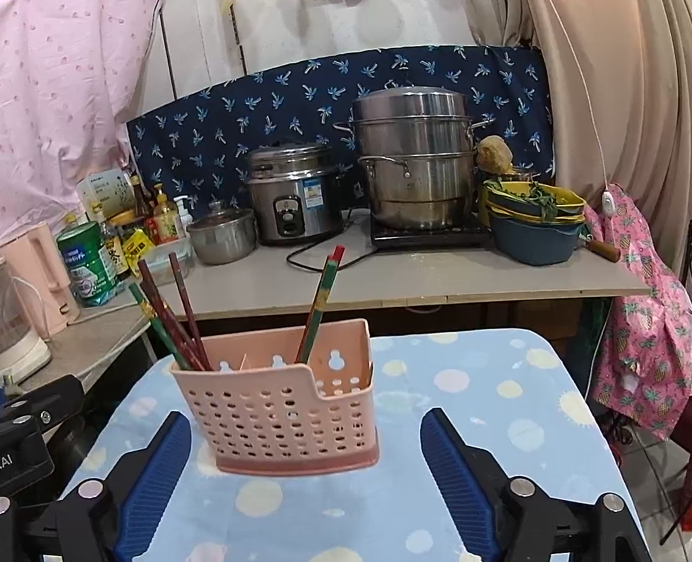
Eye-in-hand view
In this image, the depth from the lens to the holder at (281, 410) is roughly 29.9 cm.
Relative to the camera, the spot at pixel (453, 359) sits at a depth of 48.9 cm.
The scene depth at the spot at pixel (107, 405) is 60.8 cm.
